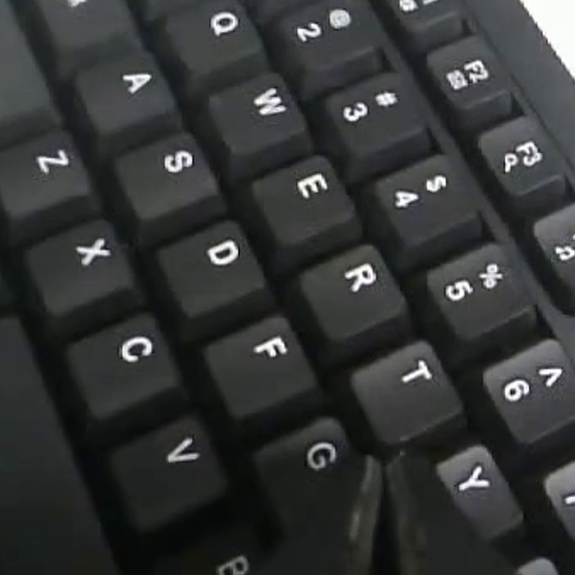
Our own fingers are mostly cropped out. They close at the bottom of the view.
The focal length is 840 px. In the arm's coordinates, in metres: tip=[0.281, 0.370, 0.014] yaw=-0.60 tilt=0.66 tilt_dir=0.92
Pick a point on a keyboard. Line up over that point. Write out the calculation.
Keyboard: pixel (170, 174)
Where the gripper would land: (379, 563)
Offset right in the image ≈ -0.036 m
Offset up in the image ≈ 0.064 m
Image right, in the arm's axes = (cos(yaw), sin(yaw)) = (cos(-0.60), sin(-0.60)) = (0.825, -0.565)
Image up, in the arm's axes = (-sin(yaw), cos(yaw)) = (0.565, 0.825)
Move = offset right · image right + offset up · image up = -0.036 · (0.825, -0.565) + 0.064 · (0.565, 0.825) = (0.006, 0.073) m
Target = tip + move = (0.281, 0.370) + (0.006, 0.073) = (0.287, 0.443) m
Length of the move = √(0.006² + 0.073²) = 0.073 m
Already lined up (within 0.02 m)? 0.073 ≥ 0.02, so no
